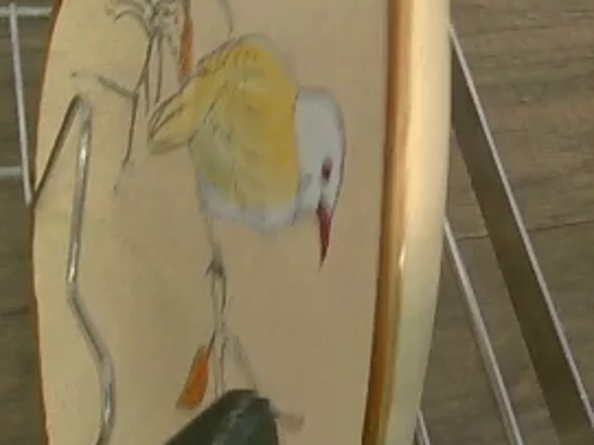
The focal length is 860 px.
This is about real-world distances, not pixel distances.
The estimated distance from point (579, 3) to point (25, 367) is 29.8 cm.
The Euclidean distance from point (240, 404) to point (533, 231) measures 26.1 cm.
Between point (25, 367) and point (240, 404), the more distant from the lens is point (25, 367).
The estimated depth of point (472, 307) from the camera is 29.8 cm.
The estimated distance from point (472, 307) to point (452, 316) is 1.1 cm.
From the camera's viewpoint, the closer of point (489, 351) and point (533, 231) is point (489, 351).
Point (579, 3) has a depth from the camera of 40.4 cm.
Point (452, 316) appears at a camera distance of 30.6 cm.
